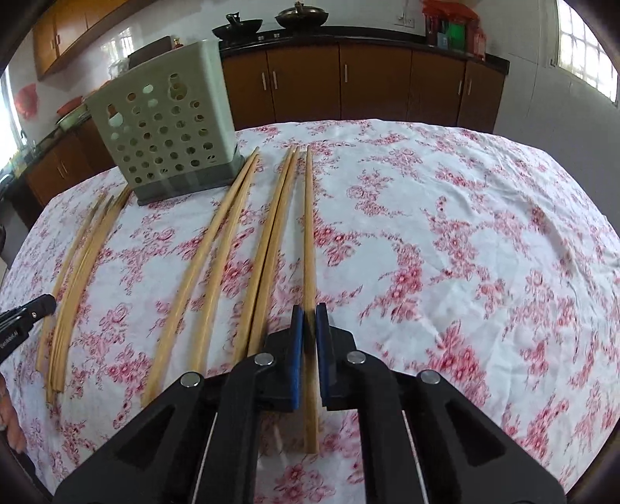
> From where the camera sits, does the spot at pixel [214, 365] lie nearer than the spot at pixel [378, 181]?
yes
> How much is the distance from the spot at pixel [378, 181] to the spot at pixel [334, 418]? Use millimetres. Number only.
187
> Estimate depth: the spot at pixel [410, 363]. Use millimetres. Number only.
105
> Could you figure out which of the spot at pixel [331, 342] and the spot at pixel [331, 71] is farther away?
spot at pixel [331, 71]
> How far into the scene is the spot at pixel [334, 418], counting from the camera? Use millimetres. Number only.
92
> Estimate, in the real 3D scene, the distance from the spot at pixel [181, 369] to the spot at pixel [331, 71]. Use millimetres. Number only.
1331
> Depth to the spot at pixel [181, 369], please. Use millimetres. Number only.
108
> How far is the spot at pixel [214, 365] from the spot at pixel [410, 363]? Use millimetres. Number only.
103
